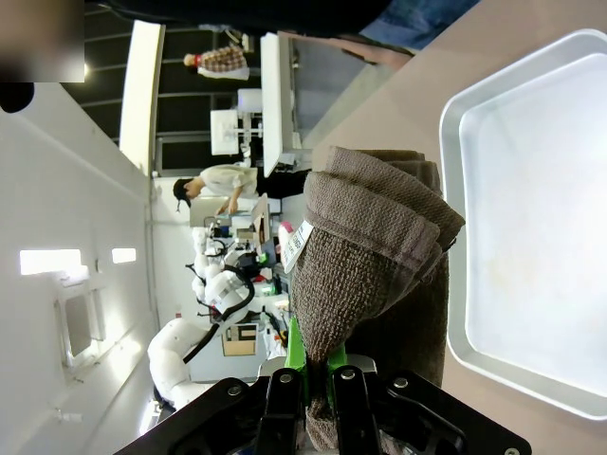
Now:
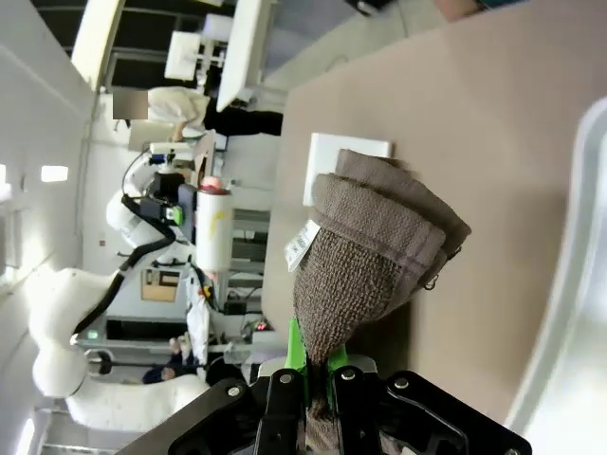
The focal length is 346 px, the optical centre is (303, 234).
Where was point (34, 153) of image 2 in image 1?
[104, 237]
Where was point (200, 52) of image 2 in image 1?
[239, 126]
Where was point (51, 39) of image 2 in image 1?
[99, 132]
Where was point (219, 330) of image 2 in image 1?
hidden
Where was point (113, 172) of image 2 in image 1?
[180, 249]
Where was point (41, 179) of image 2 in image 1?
[112, 261]
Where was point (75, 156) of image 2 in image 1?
[140, 238]
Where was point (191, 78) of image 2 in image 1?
[236, 151]
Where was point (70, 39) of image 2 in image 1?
[116, 130]
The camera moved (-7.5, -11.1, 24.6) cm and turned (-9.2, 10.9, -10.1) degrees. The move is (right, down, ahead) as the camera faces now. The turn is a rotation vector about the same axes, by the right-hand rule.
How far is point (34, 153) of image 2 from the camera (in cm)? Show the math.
Match in image 1: (104, 237)
Lens distortion: too large to triangulate
Depth by eye ≈ 262.7 cm
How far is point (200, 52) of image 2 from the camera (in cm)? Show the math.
Match in image 1: (239, 126)
Lens distortion: too large to triangulate
Depth by eye ≈ 404.8 cm
